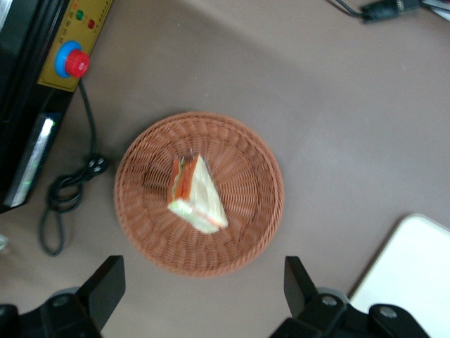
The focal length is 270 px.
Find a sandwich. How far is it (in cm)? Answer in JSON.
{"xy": [195, 196], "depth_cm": 40.4}
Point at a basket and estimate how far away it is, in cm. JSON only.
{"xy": [260, 224], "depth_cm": 49.9}
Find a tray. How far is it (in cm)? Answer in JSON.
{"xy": [415, 274], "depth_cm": 56.1}
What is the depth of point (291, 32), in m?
0.480
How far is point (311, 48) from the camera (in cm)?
48.6
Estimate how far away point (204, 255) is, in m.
0.518
